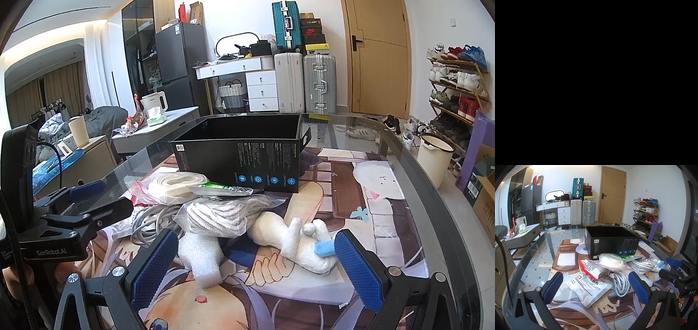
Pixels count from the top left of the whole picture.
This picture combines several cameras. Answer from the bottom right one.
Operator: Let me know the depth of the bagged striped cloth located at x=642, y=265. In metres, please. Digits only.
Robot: 0.149
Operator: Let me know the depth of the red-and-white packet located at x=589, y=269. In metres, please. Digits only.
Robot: 0.152
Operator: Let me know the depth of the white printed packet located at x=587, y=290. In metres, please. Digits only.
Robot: 0.149
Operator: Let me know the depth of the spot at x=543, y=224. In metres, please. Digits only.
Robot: 1.920
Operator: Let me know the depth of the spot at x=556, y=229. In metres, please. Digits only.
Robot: 0.503
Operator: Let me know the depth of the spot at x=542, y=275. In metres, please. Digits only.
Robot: 0.168
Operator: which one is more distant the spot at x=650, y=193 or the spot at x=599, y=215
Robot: spot at x=599, y=215
